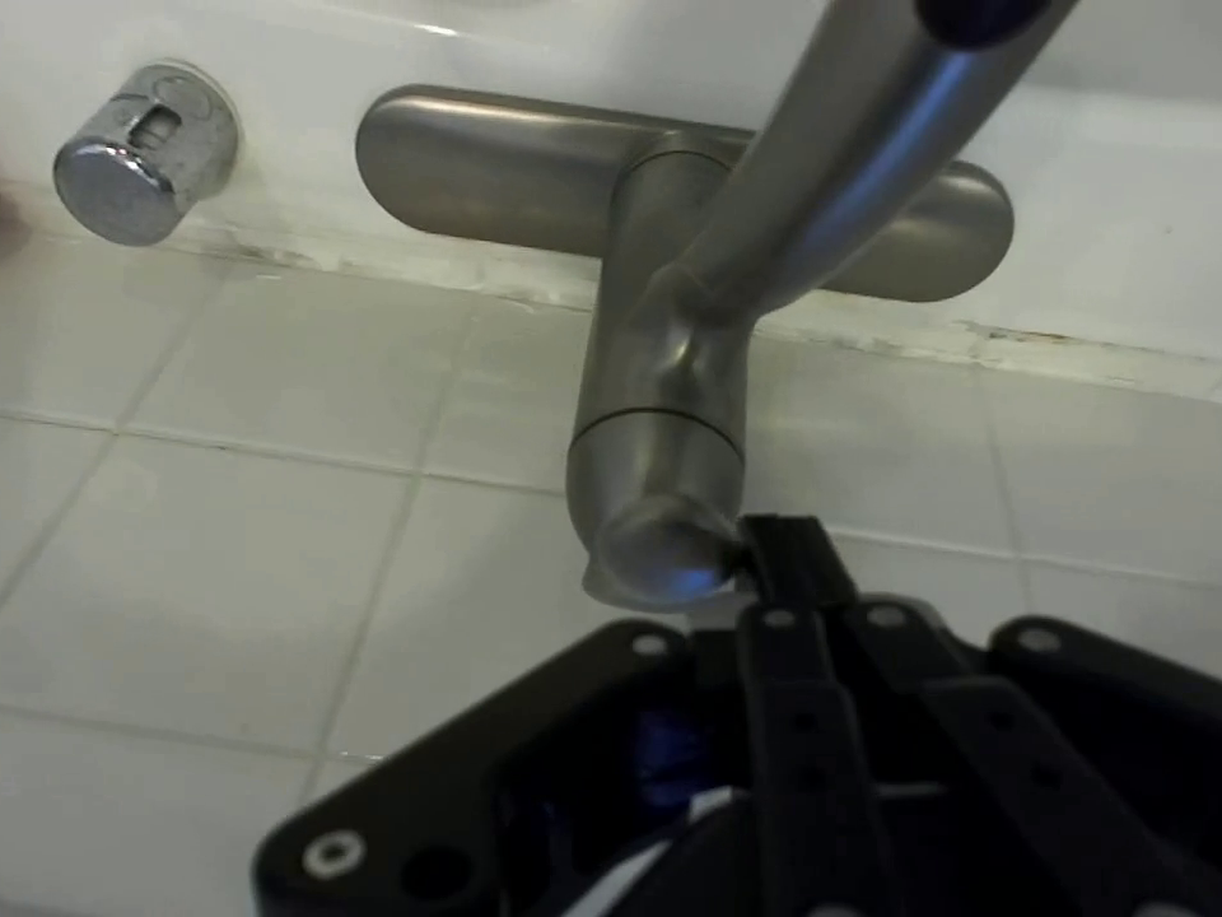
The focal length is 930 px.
Input: How much does the chrome cap at (148, 153) measure along its longest side, in centimetres? Just the number.
Output: 7.5
Input: Which is farther out, the chrome cap at (148, 153) or the lever handle at (668, 555)?
Output: chrome cap
